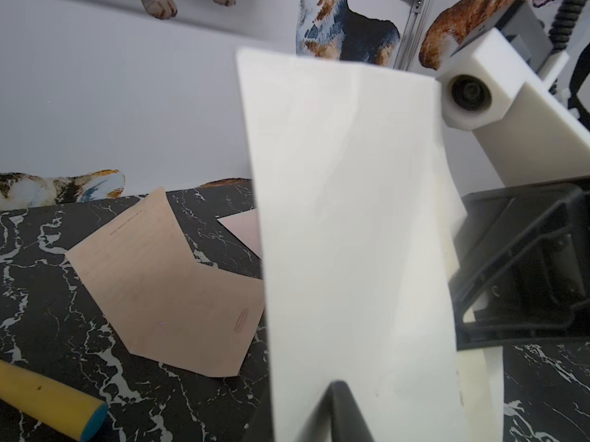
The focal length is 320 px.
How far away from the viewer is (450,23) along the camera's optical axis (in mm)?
704

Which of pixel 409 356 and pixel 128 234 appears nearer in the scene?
pixel 409 356

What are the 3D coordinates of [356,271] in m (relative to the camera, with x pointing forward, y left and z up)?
(0.093, -0.018, -0.014)

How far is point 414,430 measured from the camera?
0.110 m

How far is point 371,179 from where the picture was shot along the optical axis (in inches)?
3.72

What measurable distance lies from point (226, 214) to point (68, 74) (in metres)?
0.268

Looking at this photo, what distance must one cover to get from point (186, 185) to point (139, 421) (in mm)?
409

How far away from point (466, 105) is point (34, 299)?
15.90 inches

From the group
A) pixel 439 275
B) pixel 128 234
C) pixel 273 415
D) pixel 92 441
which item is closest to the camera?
pixel 273 415

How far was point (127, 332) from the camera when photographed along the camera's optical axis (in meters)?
0.299

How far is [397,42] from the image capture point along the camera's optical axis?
744 mm

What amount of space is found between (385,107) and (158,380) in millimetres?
289

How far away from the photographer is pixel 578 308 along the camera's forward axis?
12.3cm

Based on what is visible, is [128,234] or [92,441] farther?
[128,234]

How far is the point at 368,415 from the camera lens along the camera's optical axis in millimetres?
98

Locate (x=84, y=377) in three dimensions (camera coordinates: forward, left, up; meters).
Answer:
(0.274, 0.176, -0.123)

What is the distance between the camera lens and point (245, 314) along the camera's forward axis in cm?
36.2

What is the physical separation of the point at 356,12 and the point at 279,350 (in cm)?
71.3

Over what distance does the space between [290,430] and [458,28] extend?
0.851 m

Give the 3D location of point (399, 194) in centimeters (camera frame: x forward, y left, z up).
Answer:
(10.5, -3.5, 0.8)

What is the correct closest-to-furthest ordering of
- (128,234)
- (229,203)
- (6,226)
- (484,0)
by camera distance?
(128,234), (6,226), (229,203), (484,0)

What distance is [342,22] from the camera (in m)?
0.624

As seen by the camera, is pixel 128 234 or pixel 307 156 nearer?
pixel 307 156
